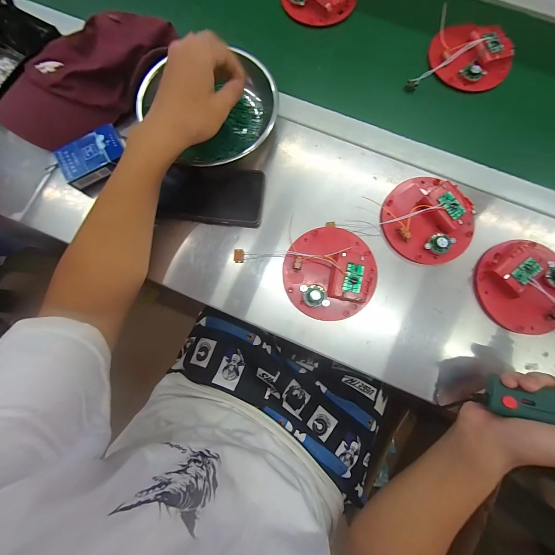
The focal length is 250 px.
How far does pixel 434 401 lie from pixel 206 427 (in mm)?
307

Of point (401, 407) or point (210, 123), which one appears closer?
point (210, 123)

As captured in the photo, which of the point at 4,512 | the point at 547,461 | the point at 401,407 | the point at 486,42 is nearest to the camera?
the point at 4,512

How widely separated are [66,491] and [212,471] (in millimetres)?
125

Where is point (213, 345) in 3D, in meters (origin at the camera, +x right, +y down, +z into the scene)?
(-0.115, 0.121, 0.444)

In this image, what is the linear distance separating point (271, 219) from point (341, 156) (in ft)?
0.460

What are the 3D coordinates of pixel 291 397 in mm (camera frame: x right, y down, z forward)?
(25, 208, 432)

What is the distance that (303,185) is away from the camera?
358 mm

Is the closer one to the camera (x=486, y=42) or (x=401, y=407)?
(x=486, y=42)

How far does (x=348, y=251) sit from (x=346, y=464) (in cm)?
34.3

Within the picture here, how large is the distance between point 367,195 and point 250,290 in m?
0.212

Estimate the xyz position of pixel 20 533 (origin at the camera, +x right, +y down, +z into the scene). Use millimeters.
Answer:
(-139, 138, 135)

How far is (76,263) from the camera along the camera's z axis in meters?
0.286

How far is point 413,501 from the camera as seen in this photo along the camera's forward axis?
31.3cm

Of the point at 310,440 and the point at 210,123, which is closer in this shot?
the point at 210,123

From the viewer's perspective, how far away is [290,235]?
34.8cm

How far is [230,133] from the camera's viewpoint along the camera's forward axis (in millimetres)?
368

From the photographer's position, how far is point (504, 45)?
0.379 meters

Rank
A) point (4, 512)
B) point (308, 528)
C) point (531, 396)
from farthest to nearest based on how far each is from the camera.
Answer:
point (308, 528), point (531, 396), point (4, 512)

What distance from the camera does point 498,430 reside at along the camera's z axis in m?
0.259

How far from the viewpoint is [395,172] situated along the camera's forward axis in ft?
1.183

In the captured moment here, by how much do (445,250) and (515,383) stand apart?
0.163m

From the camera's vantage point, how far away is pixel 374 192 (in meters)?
0.356
